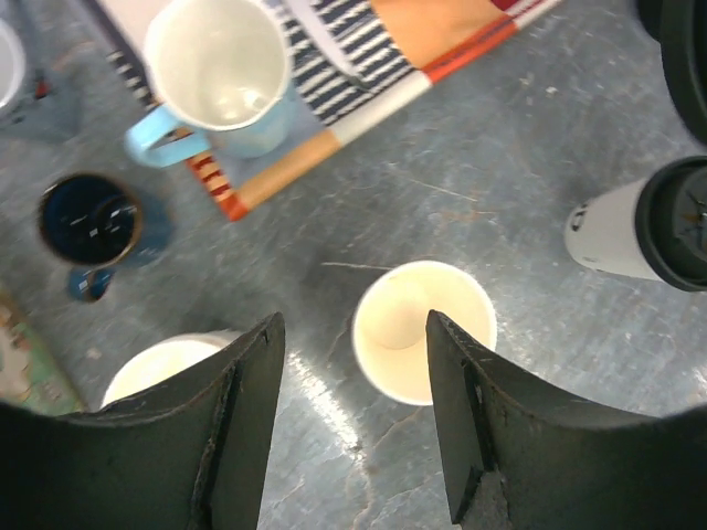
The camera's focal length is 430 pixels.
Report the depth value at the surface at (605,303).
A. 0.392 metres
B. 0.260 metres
A

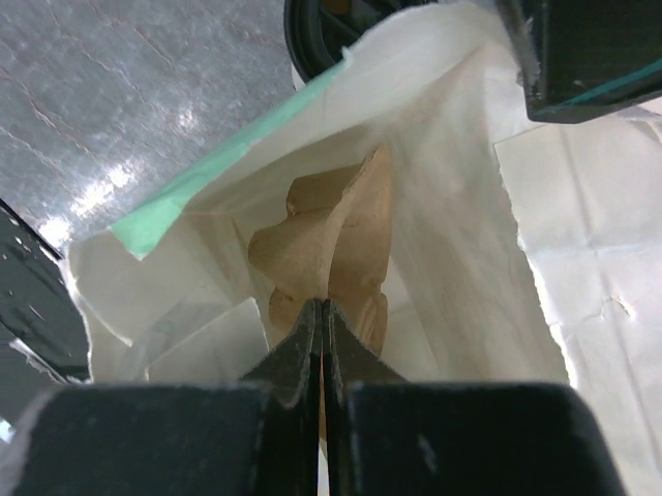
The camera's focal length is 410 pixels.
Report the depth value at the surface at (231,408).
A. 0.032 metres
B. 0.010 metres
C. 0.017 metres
A

